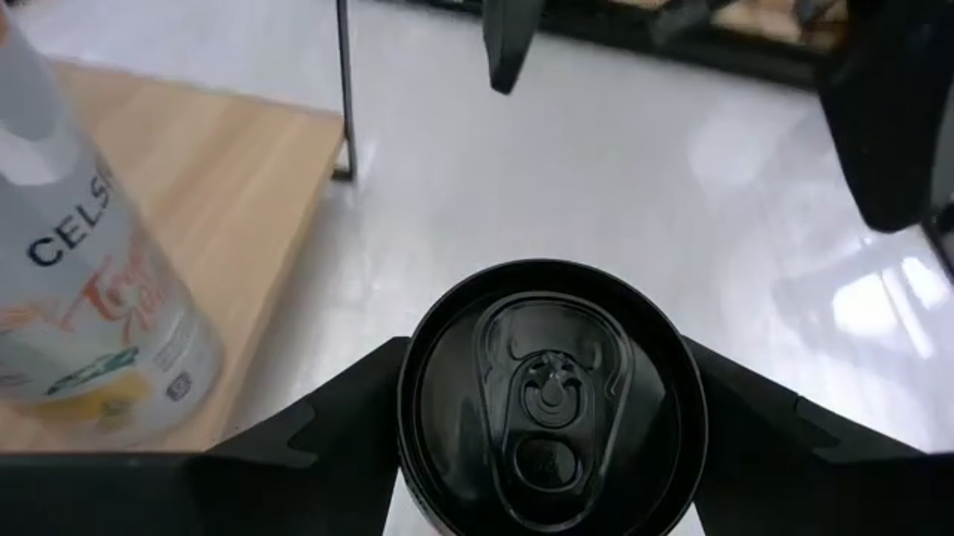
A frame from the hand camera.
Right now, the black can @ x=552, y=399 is 3 cm from the gripper tips.
